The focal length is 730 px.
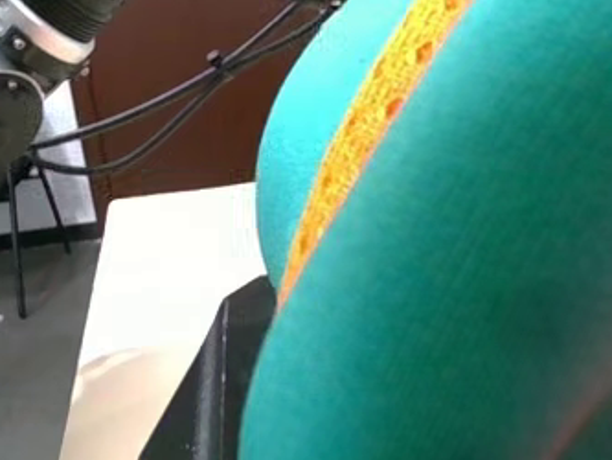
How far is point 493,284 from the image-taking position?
0.166ft

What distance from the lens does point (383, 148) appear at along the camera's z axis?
0.170 ft

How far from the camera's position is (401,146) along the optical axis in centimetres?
5.1

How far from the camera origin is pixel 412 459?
0.167 ft

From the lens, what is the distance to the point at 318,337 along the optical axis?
0.051m

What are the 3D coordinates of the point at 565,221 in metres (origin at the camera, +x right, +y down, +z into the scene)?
(0.018, -0.001, 0.051)

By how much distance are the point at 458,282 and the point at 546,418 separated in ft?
0.049

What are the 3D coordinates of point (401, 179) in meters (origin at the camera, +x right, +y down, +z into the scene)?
(0.006, -0.003, 0.050)

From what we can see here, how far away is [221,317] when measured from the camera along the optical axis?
8.1 cm

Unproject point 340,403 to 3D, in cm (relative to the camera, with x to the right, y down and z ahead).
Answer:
(0.2, 1.2, 5.0)

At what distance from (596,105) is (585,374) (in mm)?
21

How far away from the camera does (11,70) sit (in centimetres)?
33.0

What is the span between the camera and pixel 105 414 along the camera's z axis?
414mm

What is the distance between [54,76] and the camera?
349 mm

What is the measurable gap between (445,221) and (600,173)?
0.036 feet
